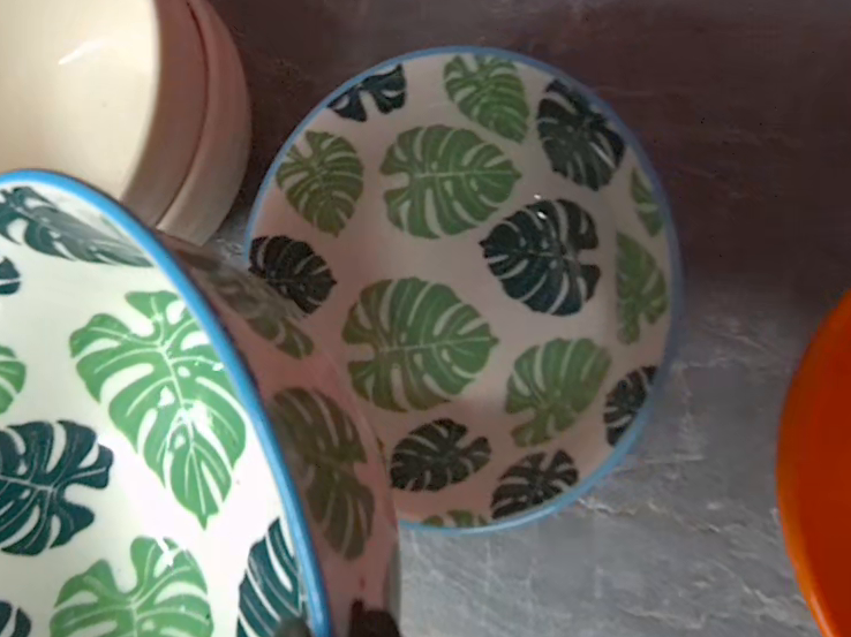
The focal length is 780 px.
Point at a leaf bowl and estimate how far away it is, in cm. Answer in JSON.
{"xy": [459, 225], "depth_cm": 24.1}
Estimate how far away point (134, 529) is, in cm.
17.1
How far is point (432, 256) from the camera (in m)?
0.244
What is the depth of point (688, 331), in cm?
23.0
